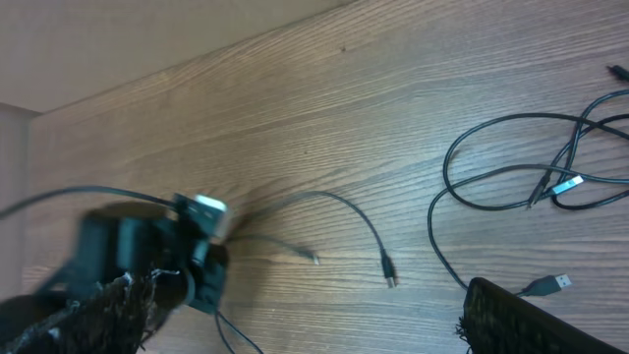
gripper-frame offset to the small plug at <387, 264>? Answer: Move the gripper 10.1cm to the right, 21.7cm down and 27.1cm forward.
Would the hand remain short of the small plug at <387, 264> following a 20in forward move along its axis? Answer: No.
